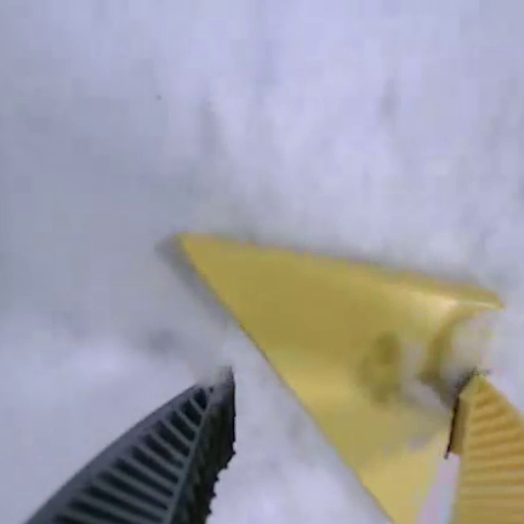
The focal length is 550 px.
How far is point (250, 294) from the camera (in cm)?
12.3
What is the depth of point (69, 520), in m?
0.085
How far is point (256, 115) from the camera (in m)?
0.109
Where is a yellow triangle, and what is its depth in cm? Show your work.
Location: (340, 326)
Opposite edges: (290, 387), (430, 279)
Span in pixels = √((430 - 290)² + (387 - 279)²) = 177 px
Real span ≈ 4.1 cm
Distance from the camera = focal length × real span / span in pixels = 550 × 4.1 / 177 = 12.7 cm
